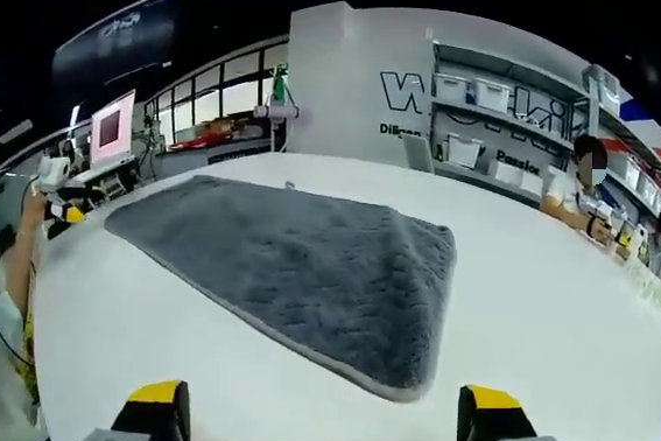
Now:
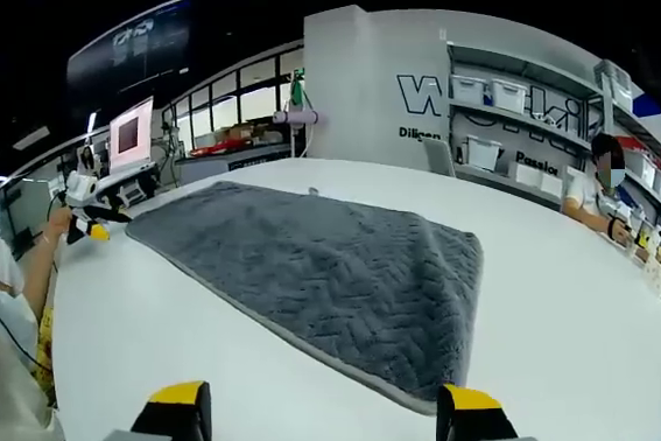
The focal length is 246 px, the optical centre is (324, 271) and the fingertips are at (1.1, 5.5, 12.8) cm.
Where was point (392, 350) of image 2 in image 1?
[359, 338]
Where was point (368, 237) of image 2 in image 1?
[341, 230]
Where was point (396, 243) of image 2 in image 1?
[368, 235]
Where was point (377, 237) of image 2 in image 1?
[349, 230]
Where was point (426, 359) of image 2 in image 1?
[393, 346]
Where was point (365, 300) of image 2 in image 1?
[334, 290]
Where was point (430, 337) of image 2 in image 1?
[397, 325]
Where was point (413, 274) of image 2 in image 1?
[382, 265]
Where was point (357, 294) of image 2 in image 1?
[326, 284]
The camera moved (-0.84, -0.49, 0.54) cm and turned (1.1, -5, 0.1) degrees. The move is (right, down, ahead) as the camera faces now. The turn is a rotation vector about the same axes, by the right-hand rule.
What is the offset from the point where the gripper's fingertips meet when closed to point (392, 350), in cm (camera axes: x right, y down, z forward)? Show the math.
Match in image 1: (359, 338)
Lens distortion: too large to triangulate
Estimated depth ~ 17.7 cm
Right of the camera ~ 5.2 cm
Down from the camera ~ 6.0 cm
Offset = (right, down, depth) - fingertips = (5.2, 6.0, 17.7) - (1.1, 5.5, 12.8) = (4.1, 0.5, 4.9) cm
Between the fingers? no
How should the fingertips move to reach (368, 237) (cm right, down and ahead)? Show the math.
Match in image 1: (341, 230)
Lens distortion: small
Without the rotation = (341, 230) rotated by (-1.1, 5, -0.1) degrees = (363, 234)
Parallax in x = 363 - 368 = -5 px, too small to triangulate
Estimated depth ~ 33.4 cm
Right of the camera ~ 6.1 cm
Down from the camera ~ -4.7 cm
Offset = (right, down, depth) - fingertips = (6.1, -4.7, 33.4) - (1.1, 5.5, 12.8) = (5.0, -10.2, 20.6) cm
Between the fingers? no
